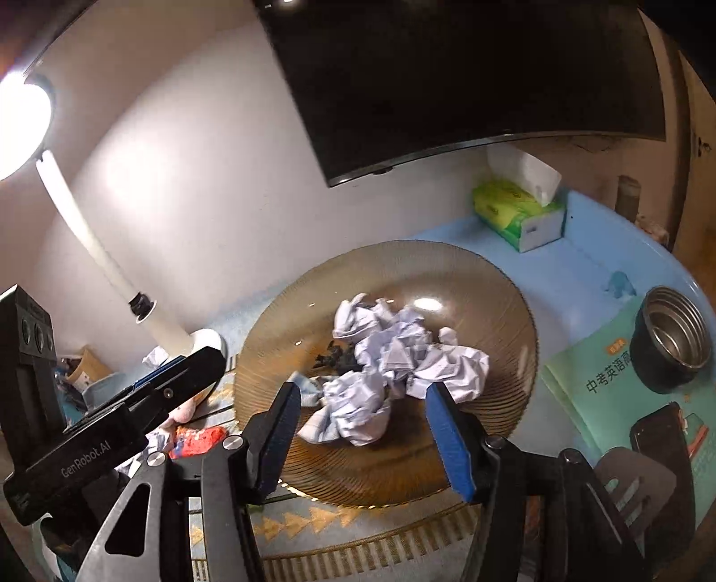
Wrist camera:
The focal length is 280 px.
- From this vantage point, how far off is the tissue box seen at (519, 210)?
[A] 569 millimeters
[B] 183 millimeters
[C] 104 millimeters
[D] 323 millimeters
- D
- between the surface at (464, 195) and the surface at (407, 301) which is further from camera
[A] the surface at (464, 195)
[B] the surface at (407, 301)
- A
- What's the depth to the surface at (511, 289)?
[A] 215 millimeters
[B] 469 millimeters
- A
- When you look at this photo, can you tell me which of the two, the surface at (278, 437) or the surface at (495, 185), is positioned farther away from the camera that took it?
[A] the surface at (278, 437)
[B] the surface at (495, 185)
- B
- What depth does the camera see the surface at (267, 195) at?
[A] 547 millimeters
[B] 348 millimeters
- B
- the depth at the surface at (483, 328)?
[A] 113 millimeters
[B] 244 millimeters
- B
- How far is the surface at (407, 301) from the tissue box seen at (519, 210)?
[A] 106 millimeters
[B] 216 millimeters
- B
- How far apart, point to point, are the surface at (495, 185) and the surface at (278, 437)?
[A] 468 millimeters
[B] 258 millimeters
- A
